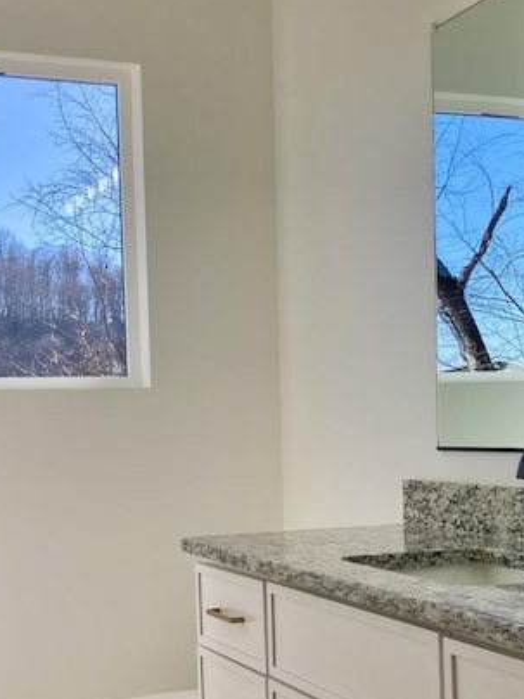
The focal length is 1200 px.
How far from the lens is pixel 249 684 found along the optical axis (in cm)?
240

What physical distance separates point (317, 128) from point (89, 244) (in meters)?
0.73

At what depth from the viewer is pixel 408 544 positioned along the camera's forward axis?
2542 millimetres

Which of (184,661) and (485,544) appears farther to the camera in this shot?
(184,661)

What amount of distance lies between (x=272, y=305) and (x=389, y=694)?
189cm

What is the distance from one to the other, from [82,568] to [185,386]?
60 centimetres

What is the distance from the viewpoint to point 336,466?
328 cm

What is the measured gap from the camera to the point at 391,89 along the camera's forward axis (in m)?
2.98

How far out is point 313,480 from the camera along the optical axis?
134 inches

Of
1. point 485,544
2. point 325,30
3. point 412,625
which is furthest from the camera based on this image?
point 325,30

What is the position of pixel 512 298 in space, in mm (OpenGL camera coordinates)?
(532, 106, -2574)

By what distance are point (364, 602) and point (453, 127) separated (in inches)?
49.9

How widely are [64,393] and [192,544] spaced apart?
893 mm

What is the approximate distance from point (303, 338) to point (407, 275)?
611mm

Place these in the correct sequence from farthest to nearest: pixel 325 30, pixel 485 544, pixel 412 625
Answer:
pixel 325 30 > pixel 485 544 > pixel 412 625

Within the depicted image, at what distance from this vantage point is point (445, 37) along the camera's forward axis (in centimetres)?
276

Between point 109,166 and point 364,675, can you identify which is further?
point 109,166

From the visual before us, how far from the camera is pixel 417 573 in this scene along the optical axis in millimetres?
2409

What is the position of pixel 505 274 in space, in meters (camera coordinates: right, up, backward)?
(0.52, 0.16, -2.60)

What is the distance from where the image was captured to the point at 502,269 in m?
2.61

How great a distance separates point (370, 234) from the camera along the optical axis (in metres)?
3.08

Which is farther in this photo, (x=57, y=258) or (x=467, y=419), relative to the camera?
(x=57, y=258)

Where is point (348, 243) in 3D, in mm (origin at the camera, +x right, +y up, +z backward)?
(227, 276, -3193)
